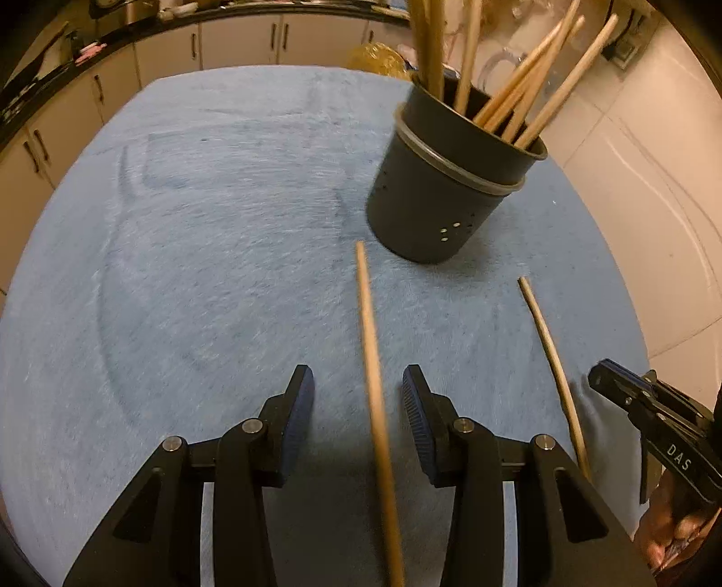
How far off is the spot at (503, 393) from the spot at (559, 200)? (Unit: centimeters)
30.2 cm
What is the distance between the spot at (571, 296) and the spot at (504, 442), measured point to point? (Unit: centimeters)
21.9 cm
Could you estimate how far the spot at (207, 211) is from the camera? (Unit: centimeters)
16.1 cm
